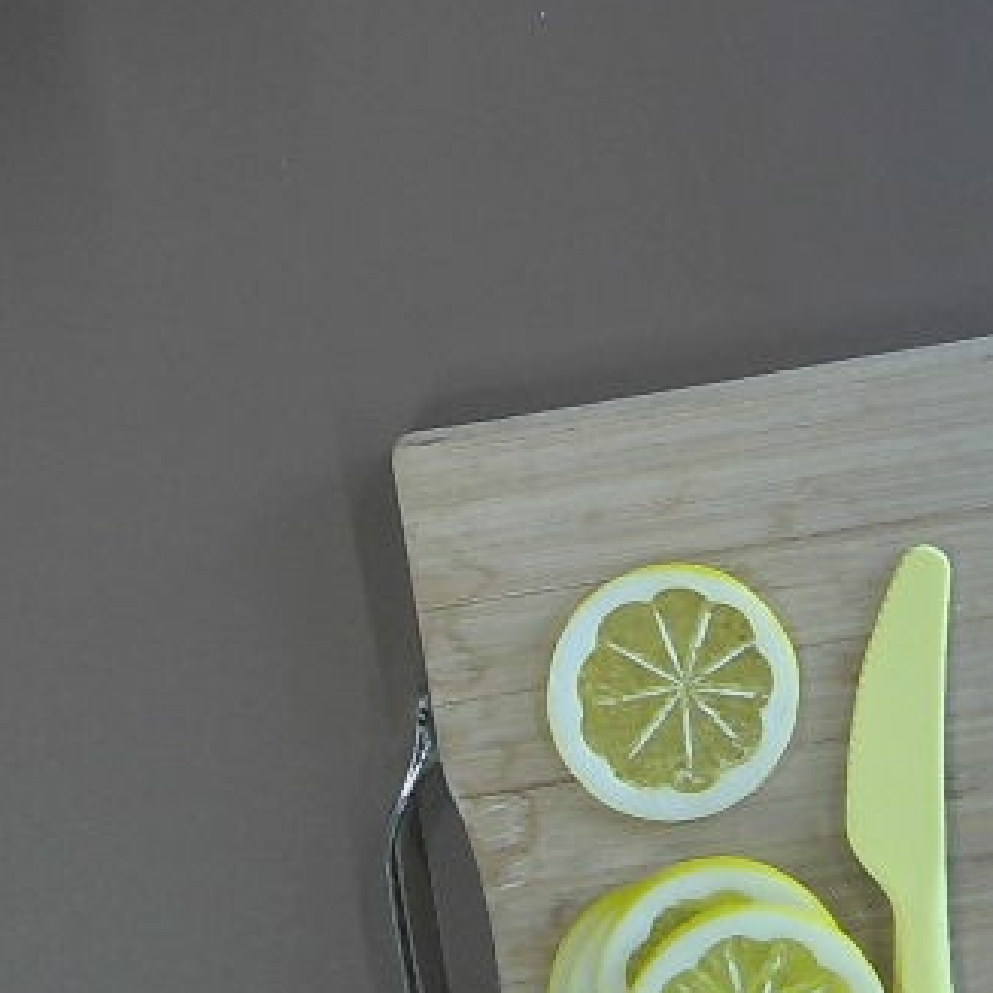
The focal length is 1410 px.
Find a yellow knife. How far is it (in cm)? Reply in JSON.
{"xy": [900, 693], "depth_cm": 32.6}
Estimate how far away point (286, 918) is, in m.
0.345
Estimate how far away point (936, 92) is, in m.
0.347
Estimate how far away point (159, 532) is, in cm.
34.6
